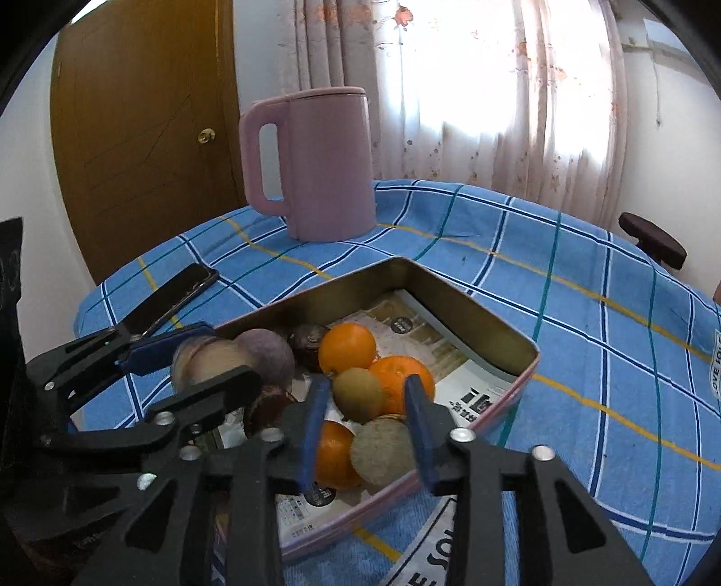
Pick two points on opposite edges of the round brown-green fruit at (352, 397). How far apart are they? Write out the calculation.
Physical span ~ 2.6 cm
Edges: (337, 406), (380, 383)
Span in the image = sqrt((380 - 337)**2 + (406 - 383)**2) = 49 px
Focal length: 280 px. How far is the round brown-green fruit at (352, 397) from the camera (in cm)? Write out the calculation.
Depth = focal length * physical span / span in the image = 280 * 2.6 / 49 = 14.9 cm
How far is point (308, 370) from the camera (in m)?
0.194
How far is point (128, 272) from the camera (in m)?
0.301
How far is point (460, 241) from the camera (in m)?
0.337
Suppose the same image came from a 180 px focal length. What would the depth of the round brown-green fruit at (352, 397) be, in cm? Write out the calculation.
Depth = focal length * physical span / span in the image = 180 * 2.6 / 49 = 9.6 cm
